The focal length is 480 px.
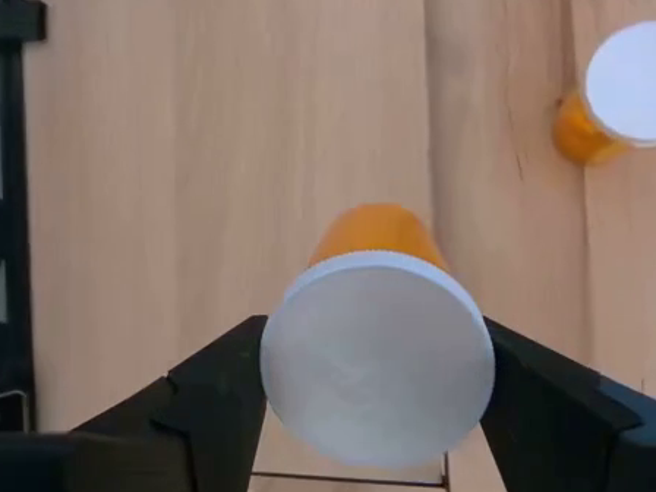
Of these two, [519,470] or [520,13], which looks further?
[520,13]

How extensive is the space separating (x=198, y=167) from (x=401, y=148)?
0.352ft

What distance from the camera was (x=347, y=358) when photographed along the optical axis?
0.09 m

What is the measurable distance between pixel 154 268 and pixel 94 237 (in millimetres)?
46

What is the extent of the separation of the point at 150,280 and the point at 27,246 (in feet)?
0.31

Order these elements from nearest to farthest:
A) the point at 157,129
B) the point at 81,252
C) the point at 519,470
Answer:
the point at 519,470, the point at 157,129, the point at 81,252

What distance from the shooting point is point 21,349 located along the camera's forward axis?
0.992 ft

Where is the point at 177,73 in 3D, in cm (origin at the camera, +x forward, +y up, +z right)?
(26.5, 9.6, -8.4)

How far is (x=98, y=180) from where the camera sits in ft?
0.97

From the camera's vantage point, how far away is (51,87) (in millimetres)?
306

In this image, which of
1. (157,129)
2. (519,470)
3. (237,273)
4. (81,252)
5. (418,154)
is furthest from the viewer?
(81,252)

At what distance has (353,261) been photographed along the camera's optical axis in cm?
8.6

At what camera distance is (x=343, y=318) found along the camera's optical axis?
3.43 inches

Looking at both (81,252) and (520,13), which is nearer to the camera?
(520,13)

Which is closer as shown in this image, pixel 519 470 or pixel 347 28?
pixel 519 470

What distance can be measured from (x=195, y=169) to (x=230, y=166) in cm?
2.4

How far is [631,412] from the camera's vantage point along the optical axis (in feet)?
0.20

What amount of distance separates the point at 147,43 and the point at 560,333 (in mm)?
286

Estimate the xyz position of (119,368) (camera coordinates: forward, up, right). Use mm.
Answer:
(291, -75, -129)

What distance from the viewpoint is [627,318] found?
0.23m

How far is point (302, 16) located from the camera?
0.23 m

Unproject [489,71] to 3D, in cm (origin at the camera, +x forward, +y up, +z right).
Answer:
(25.1, 9.2, 8.6)
